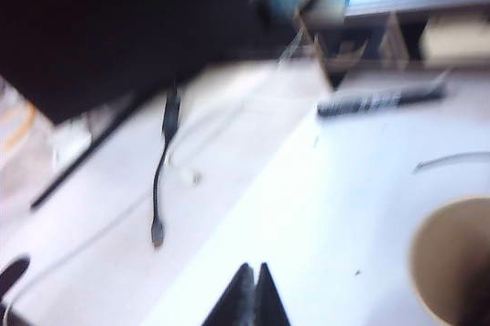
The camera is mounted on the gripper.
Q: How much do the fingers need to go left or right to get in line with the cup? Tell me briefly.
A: Roughly 9.3 cm to the right for the cup.
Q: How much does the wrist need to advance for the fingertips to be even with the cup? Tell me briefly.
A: About 8.9 cm.
